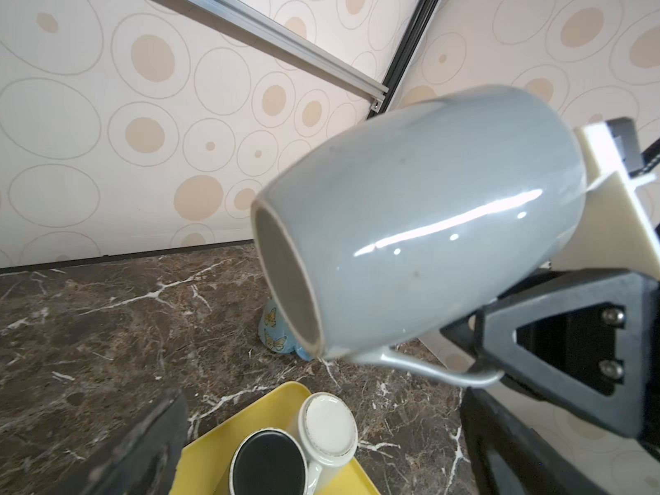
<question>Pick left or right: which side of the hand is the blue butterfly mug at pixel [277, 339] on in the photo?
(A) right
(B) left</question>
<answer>B</answer>
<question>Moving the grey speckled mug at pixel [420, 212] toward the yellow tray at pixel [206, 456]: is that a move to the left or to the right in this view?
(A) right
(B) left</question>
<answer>B</answer>
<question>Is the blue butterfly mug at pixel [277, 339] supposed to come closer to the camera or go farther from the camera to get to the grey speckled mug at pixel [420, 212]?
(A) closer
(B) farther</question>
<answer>A</answer>
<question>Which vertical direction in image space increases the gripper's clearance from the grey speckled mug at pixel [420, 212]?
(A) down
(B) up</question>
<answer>A</answer>
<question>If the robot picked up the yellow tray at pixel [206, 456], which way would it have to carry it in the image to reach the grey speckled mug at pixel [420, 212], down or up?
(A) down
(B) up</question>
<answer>B</answer>
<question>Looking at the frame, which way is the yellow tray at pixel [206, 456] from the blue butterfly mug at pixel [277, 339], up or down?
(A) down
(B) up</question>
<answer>A</answer>
